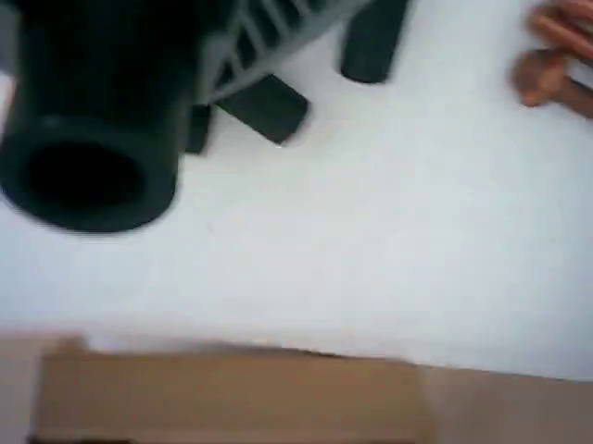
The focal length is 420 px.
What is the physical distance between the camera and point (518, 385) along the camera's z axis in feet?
0.776

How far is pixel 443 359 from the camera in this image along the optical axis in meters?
0.251

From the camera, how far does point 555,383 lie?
23.4cm

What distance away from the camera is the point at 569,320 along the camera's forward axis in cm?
25.5

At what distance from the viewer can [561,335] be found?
25.0 centimetres

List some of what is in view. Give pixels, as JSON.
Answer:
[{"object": "black sleeve", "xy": [88, 139]}]
